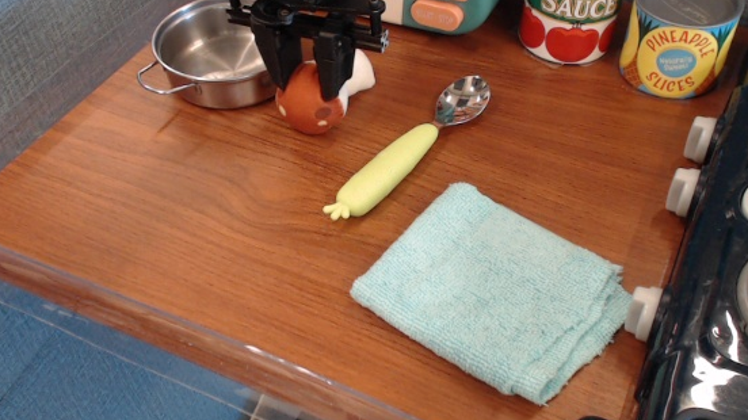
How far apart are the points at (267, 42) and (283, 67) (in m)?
0.024
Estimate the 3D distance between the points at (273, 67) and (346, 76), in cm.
4.5
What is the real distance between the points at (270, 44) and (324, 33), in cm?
3.9
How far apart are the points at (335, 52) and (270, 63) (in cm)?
5.0
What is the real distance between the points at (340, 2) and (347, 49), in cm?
3.0
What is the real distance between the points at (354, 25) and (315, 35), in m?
0.024
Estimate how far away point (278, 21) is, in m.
0.478
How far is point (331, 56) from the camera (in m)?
0.467
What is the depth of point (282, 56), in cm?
49.5
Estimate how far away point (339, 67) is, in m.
0.472
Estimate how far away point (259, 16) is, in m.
0.473
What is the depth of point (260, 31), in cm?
47.6
